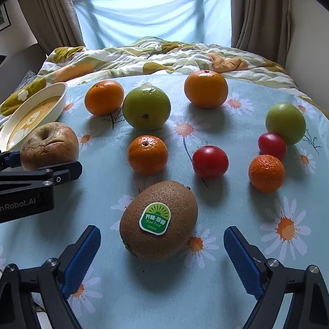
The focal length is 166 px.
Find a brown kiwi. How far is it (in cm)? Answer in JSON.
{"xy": [158, 220], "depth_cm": 10.2}
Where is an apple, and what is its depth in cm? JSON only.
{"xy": [49, 145], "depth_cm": 12.5}
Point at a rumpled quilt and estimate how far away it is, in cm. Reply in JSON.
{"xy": [160, 56], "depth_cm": 75.8}
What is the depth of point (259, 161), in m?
0.125
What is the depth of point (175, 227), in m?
0.104
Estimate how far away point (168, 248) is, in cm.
10.2
